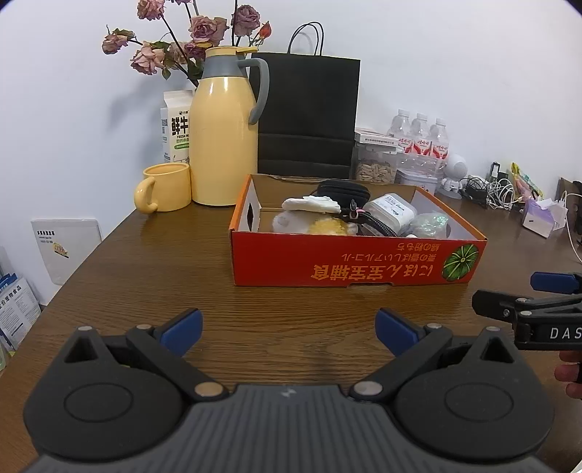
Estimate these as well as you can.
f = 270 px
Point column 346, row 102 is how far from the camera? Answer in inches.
The depth is 21.7 inches.
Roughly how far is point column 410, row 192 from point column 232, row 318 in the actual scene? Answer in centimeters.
Close to 41.3 centimeters.
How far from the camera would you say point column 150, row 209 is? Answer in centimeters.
Estimated at 45.1 centimeters.
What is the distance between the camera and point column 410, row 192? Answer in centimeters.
Point column 410, row 192 sits about 49.1 centimeters away.
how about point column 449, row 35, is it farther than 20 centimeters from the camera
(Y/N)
Y
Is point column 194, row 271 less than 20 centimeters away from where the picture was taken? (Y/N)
N
